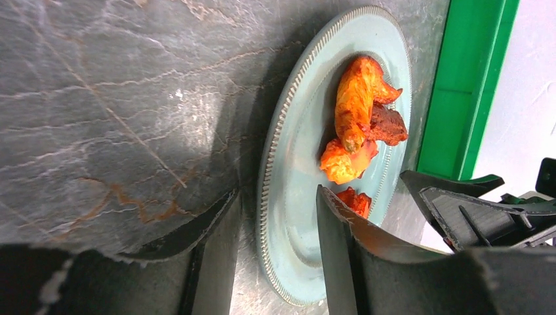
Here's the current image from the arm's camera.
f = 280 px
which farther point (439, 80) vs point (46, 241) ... point (439, 80)
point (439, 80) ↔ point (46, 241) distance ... 46 centimetres
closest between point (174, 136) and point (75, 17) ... point (75, 17)
